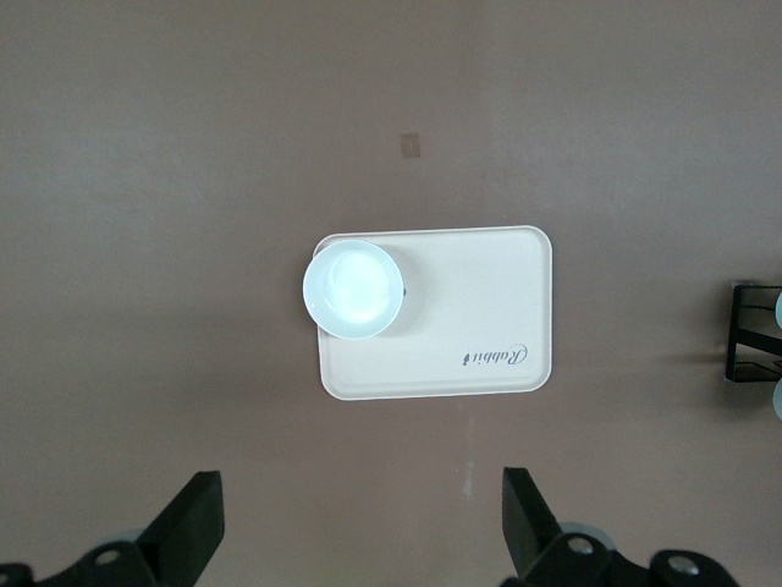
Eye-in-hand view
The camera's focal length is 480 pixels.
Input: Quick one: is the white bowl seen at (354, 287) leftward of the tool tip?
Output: Yes.
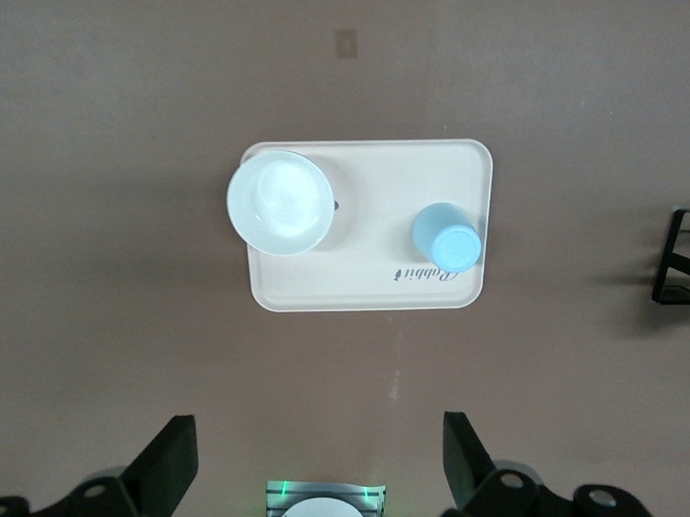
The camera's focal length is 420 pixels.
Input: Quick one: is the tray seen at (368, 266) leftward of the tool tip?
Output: No.
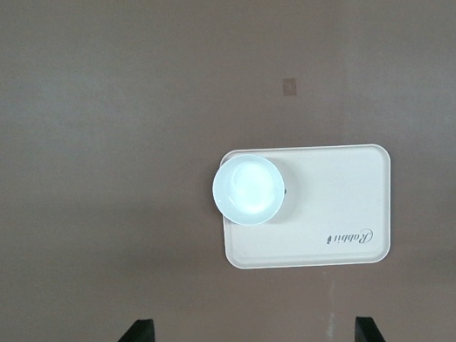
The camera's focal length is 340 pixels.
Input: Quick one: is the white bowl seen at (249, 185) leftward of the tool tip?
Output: Yes.
